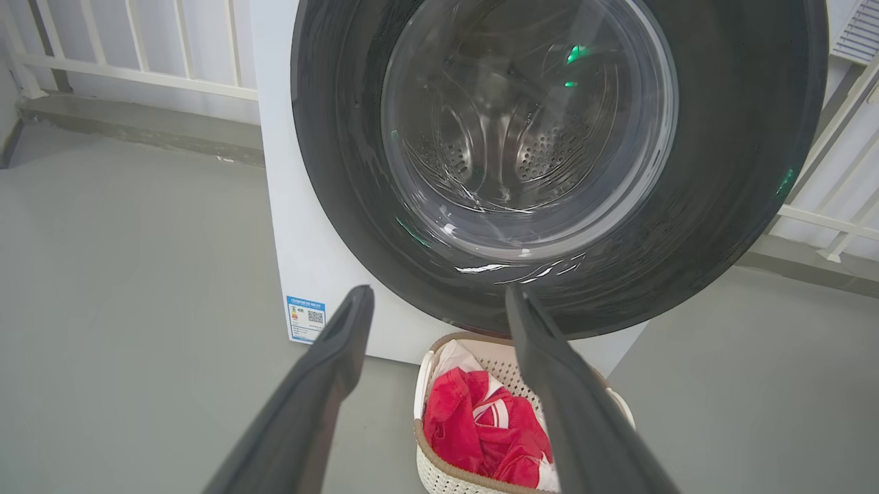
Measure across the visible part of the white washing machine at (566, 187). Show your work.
Real size: about 57.4 cm
Endpoints: (269, 187), (788, 187)
Apparent size = 788 - 269 = 519 px
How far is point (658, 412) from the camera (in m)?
0.69
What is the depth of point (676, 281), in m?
0.37
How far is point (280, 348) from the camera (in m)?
0.65
